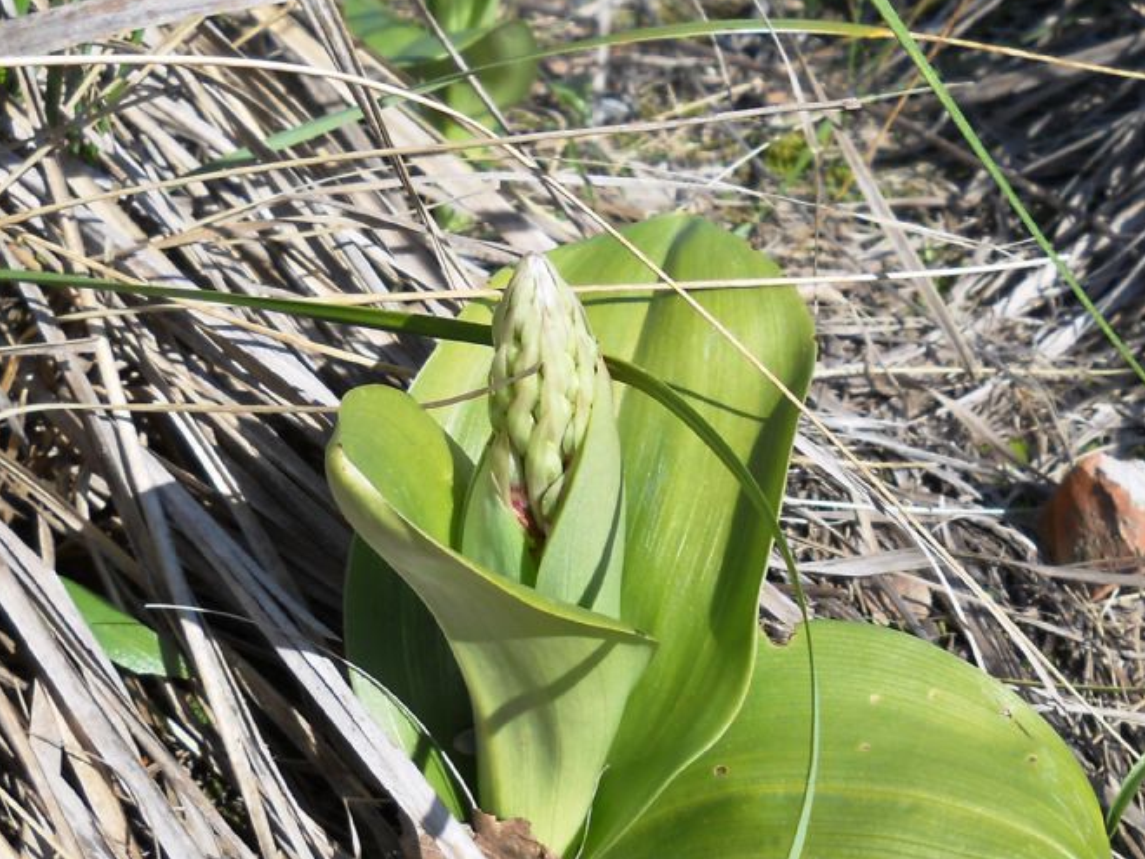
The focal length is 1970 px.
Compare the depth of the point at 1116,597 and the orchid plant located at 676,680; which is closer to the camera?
The orchid plant located at 676,680.

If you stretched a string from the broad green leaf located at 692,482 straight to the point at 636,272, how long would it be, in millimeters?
Approximately 56 millimeters.

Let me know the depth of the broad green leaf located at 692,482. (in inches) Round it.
Approximately 18 inches.

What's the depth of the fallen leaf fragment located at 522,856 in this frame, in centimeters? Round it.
Approximately 45 centimeters.

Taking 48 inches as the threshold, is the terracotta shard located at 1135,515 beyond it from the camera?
No.

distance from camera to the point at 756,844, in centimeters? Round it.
Approximately 44 centimeters.

